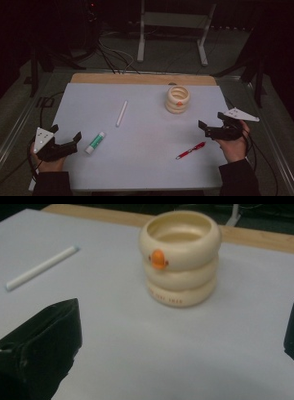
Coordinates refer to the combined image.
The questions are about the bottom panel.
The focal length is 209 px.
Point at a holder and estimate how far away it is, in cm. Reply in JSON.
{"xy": [180, 260], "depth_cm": 22.7}
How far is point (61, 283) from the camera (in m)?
0.353
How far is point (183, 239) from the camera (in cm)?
29.2
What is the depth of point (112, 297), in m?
0.318
